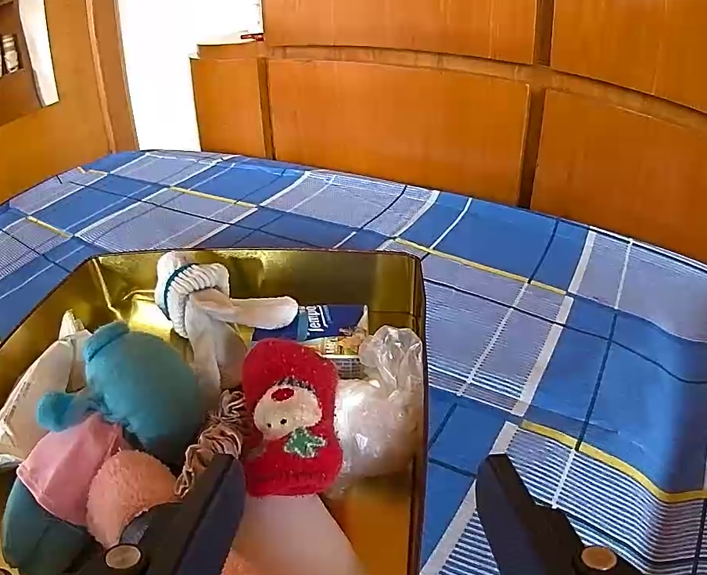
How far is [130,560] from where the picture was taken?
68 mm

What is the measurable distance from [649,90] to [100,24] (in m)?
1.790

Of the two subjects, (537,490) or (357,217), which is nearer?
(537,490)

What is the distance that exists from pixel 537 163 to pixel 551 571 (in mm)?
472

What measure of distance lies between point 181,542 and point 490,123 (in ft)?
1.638

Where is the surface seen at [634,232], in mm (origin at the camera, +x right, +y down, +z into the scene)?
(291, -63, 438)

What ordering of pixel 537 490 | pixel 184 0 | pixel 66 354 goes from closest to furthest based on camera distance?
pixel 537 490
pixel 66 354
pixel 184 0

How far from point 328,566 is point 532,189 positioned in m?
0.441

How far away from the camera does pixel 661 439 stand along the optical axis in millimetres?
240

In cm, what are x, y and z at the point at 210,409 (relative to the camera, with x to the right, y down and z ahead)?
(-7.9, 6.6, 25.0)

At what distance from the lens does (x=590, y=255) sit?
409 mm

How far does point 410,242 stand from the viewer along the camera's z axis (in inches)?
17.18

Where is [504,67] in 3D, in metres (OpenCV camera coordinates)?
(0.155, -0.232, 0.447)

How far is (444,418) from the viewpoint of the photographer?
0.870 feet

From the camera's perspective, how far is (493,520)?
3.75 inches

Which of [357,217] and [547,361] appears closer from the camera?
[547,361]

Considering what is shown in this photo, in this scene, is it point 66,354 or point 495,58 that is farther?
point 495,58

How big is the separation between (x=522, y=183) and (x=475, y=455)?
349 mm

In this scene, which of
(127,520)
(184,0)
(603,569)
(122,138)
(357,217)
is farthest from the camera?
(122,138)

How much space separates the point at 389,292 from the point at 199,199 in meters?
0.322

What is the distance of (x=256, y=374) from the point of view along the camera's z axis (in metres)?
0.230

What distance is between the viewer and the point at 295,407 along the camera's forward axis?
198 millimetres

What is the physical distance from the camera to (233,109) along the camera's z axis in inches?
27.63
